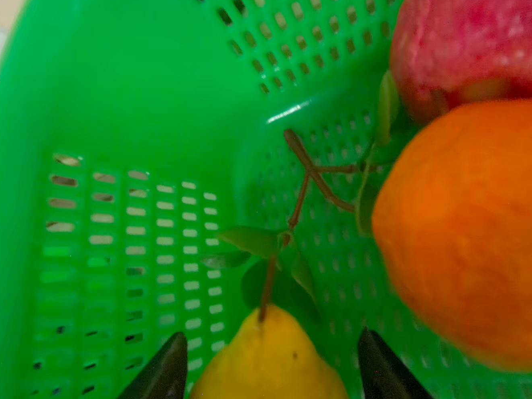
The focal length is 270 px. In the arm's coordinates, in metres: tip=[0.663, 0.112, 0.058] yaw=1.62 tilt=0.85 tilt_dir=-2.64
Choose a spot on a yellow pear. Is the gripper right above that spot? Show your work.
Yellow pear: pixel (268, 391)
Where the gripper would land: (270, 347)
Gap right in the image ≈ 0.006 m
Gap up in the image ≈ -0.007 m
Image right, in the arm's axes = (cos(yaw), sin(yaw)) = (cos(1.62), sin(1.62)) = (-0.049, 0.999)
Image up, in the arm's axes = (-sin(yaw), cos(yaw)) = (-0.999, -0.049)
Move = gap right * image right + gap up * image up = 0.006 * (-0.049, 0.999) + (-0.007) * (-0.999, -0.049) = (0.007, 0.006) m
Goal = tip + move = (0.663, 0.112) + (0.007, 0.006) = (0.670, 0.118) m
Length of the move = sqrt(0.007^2 + 0.006^2) = 0.009 m
Lined up (within 0.02 m)? 0.009 < 0.02, so yes
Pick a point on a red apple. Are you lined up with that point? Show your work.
Red apple: pixel (511, 28)
Where the gripper would land: (270, 347)
Gap right in the image ≈ 0.073 m
Gap up in the image ≈ 0.071 m
Image right, in the arm's axes = (cos(yaw), sin(yaw)) = (cos(1.62), sin(1.62)) = (-0.049, 0.999)
Image up, in the arm's axes = (-sin(yaw), cos(yaw)) = (-0.999, -0.049)
Move = gap right * image right + gap up * image up = 0.073 * (-0.049, 0.999) + 0.071 * (-0.999, -0.049) = (-0.075, 0.069) m
Goal = tip + move = (0.663, 0.112) + (-0.075, 0.069) = (0.588, 0.181) m
Length of the move = sqrt((-0.075)^2 + 0.069^2) = 0.102 m
Lined up (within 0.02 m)? 0.102 >= 0.02, so no
